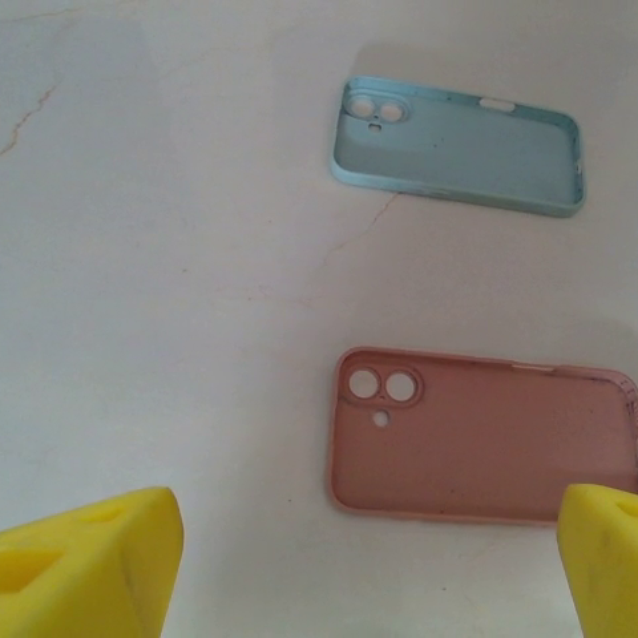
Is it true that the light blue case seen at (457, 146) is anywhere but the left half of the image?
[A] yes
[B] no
[A]
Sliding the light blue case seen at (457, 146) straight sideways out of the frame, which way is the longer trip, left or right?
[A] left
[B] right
[A]
